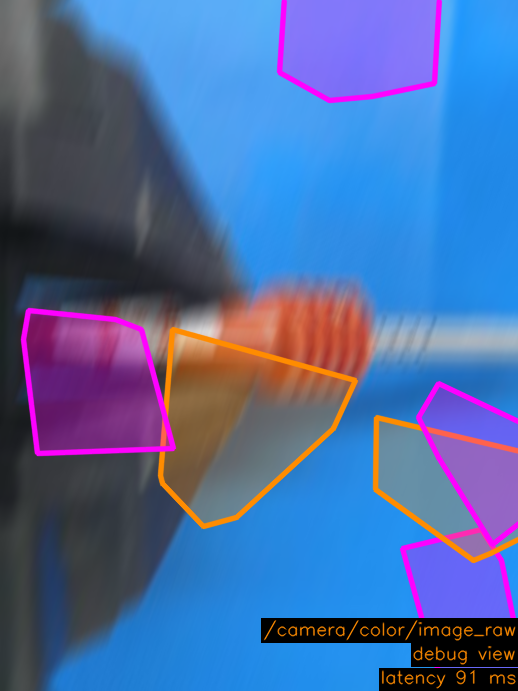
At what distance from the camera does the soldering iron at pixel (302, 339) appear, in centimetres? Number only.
14.7
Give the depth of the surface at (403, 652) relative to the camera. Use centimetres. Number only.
18.4
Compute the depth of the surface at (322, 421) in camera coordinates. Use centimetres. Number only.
18.8
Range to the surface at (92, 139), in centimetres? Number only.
7.3
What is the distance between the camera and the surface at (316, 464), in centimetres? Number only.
18.5
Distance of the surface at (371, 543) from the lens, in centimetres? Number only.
18.6
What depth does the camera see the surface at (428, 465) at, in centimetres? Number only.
19.5
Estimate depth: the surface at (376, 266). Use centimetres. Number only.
19.9
